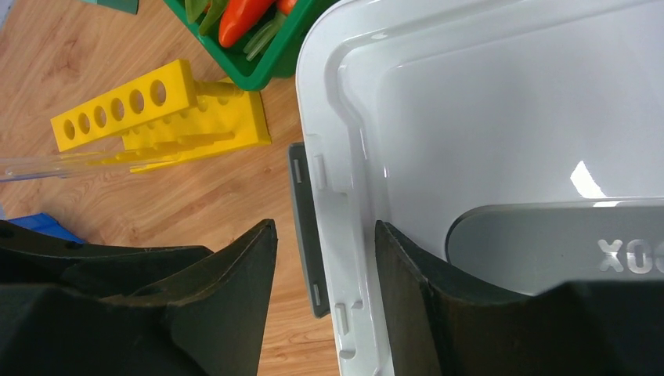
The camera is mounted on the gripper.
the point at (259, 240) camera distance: 11.3 cm
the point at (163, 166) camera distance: 43.5 cm
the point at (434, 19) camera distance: 12.7 cm
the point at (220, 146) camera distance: 36.8 cm
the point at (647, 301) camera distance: 3.3 cm
